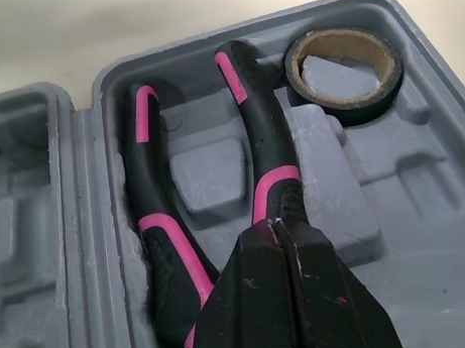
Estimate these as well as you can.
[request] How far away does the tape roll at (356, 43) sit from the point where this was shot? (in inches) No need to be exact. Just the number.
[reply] 6
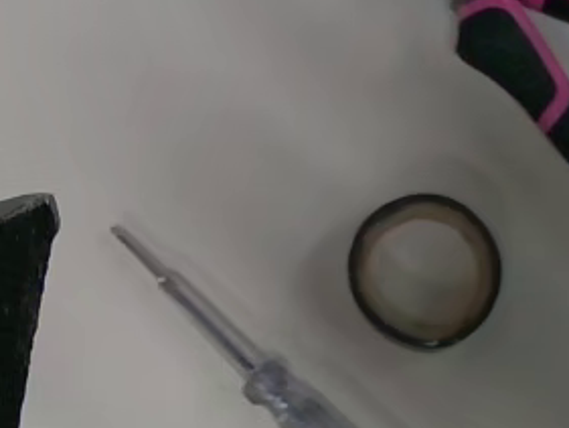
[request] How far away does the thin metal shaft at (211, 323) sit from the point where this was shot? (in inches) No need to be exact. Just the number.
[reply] 9
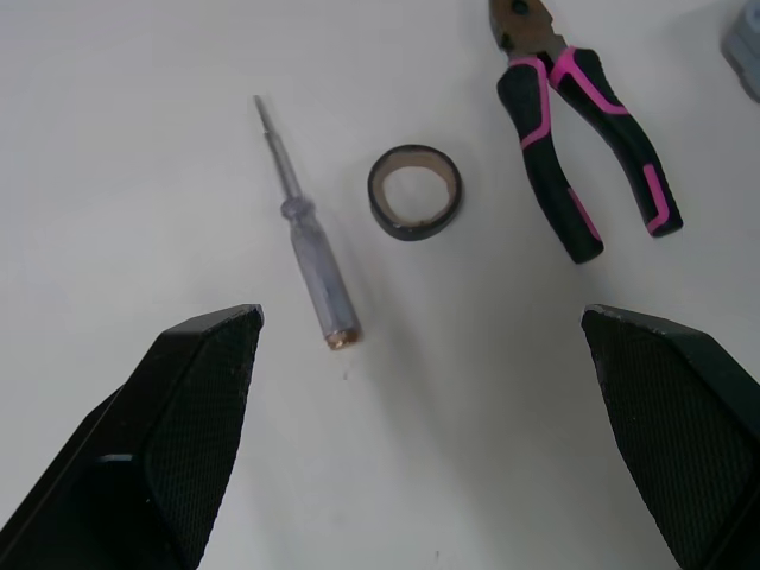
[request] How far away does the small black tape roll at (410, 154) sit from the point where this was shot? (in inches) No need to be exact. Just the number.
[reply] 8
